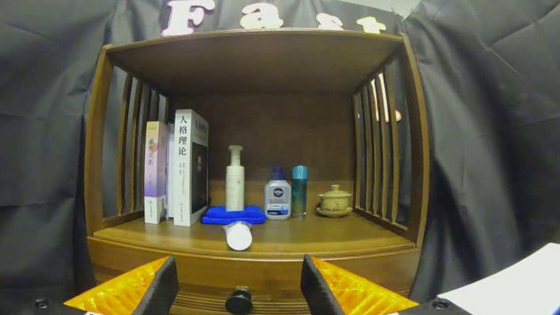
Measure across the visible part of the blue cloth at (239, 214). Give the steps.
True size ≈ 12.6 cm
Edge pixels: (205, 214), (264, 214)
Size in the image = 264 - 205 = 59 px
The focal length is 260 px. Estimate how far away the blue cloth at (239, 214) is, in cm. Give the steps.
Depth = focal length · true size / size in the image = 260 · 12.6 / 59 = 55.5 cm
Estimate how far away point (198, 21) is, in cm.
122.2
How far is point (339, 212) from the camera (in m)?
0.574
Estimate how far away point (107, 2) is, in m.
1.050
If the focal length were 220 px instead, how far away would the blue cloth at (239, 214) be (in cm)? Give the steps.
Depth = focal length · true size / size in the image = 220 · 12.6 / 59 = 47.0 cm
